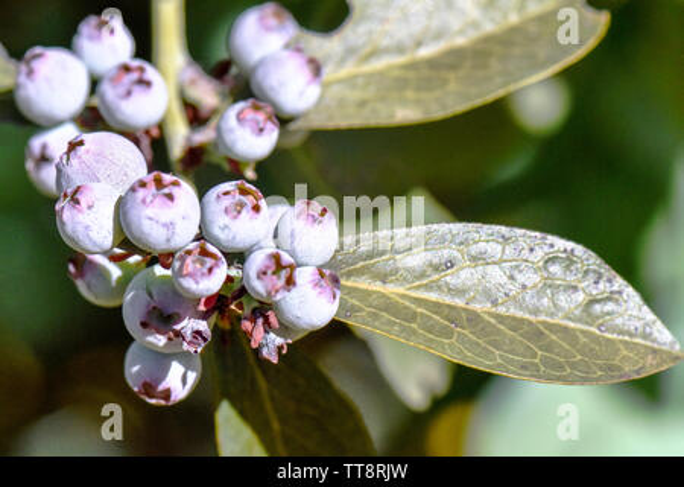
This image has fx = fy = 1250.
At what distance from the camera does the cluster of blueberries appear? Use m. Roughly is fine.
0.12
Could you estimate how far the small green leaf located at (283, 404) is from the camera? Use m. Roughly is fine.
0.15
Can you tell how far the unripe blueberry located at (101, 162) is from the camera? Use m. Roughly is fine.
0.13
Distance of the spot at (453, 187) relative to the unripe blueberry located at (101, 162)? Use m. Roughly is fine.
0.08
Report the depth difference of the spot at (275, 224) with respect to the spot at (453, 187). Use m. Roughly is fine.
-0.06
